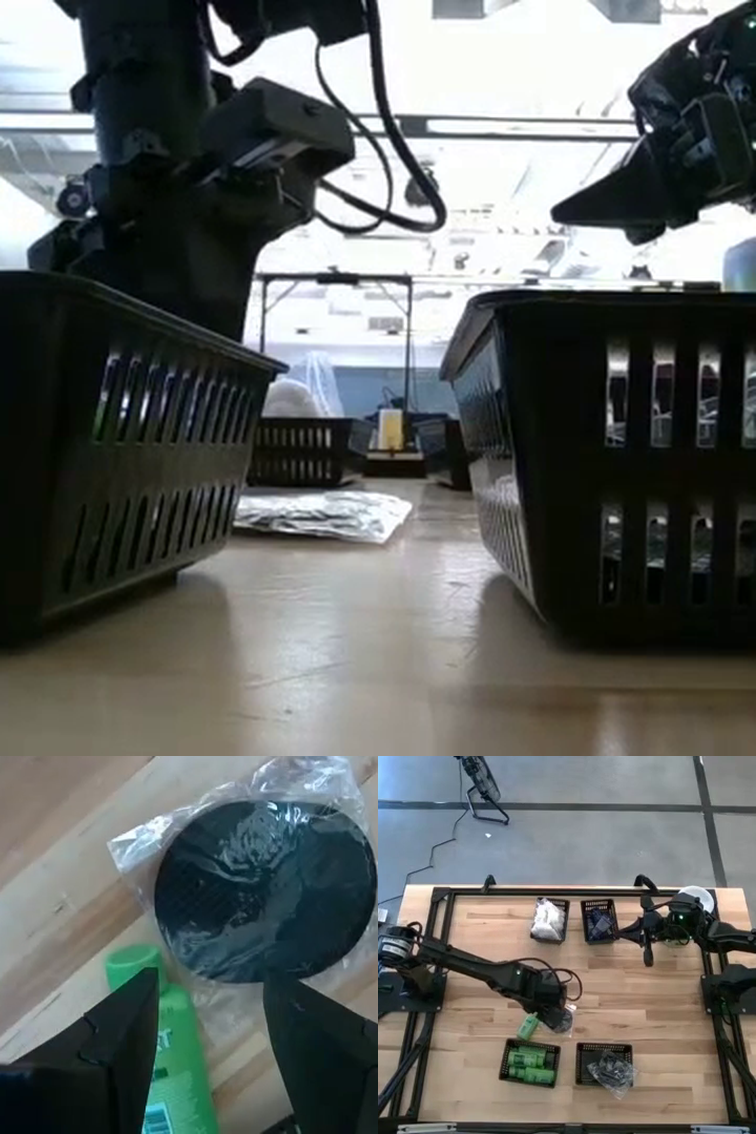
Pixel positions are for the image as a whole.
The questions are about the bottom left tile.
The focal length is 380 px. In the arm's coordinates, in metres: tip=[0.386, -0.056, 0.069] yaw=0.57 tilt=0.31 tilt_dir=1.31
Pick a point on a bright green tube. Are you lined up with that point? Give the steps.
Bright green tube: pixel (180, 1063)
Where the gripper would land: (174, 957)
Offset right in the picture ≈ -0.002 m
Offset up in the picture ≈ -0.038 m
Picture right, in the arm's axes = (cos(yaw), sin(yaw)) = (cos(0.57), sin(0.57)) = (0.842, 0.540)
Picture up, in the arm's axes = (-sin(yaw), cos(yaw)) = (-0.540, 0.842)
Move = offset right × picture right + offset up × picture up = -0.002 × (0.842, 0.540) + (-0.038) × (-0.540, 0.842) = (0.019, -0.033) m
Target = tip + move = (0.386, -0.056) + (0.019, -0.033) = (0.405, -0.089) m
Distance to move = √(0.019² + (-0.033)²) = 0.038 m
Lined up (within 0.02 m)? 0.038 ≥ 0.02, so no
